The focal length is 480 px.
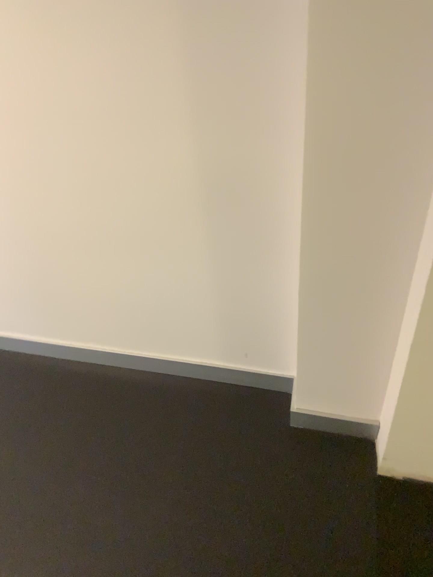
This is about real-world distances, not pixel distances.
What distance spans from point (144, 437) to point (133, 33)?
115 cm

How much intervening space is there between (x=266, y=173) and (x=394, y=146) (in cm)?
32

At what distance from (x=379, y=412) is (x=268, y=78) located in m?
0.96

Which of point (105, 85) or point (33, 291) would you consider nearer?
point (105, 85)

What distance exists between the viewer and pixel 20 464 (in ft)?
4.94

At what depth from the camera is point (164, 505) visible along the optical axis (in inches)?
53.7

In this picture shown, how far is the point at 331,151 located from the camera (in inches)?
36.6

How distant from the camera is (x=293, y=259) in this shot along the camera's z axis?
1.28 metres

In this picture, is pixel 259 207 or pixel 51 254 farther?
pixel 51 254

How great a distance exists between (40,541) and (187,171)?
1.08 m

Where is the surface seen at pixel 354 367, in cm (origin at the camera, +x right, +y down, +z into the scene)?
(37, 22, 131)

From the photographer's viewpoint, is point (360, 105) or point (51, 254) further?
point (51, 254)

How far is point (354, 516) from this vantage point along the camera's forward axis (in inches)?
51.1

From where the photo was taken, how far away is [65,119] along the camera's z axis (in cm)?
118

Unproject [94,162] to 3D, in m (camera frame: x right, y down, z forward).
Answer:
(-0.32, -0.32, 1.24)

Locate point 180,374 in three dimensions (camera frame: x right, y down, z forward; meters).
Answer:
(-0.13, 0.31, 1.71)

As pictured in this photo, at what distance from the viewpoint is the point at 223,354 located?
1.60 m

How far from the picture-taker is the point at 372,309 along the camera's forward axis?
1164 millimetres

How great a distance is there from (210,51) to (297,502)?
1.17m

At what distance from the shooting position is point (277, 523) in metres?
1.30

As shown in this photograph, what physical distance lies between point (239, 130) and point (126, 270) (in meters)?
0.59

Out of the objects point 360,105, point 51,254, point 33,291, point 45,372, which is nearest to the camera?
point 360,105

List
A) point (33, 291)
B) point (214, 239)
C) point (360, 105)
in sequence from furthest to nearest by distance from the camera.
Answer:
point (33, 291), point (214, 239), point (360, 105)
